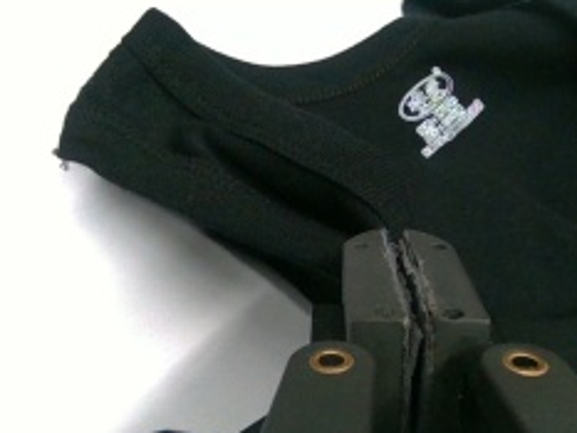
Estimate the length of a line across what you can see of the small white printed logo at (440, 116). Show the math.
Actual size ≈ 2.3 cm
Edges: (411, 88), (457, 133)
Size in the image = √((457 − 411)² + (133 − 88)²) = 64 px
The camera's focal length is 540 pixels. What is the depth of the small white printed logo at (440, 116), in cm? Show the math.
Depth = focal length × actual size ÷ size in the image = 540 × 2.3 ÷ 64 = 19.4 cm
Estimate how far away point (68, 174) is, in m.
0.162
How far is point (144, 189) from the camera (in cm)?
13.8
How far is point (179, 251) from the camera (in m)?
0.151
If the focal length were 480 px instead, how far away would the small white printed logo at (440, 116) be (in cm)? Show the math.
Depth = focal length × actual size ÷ size in the image = 480 × 2.3 ÷ 64 = 17.2 cm
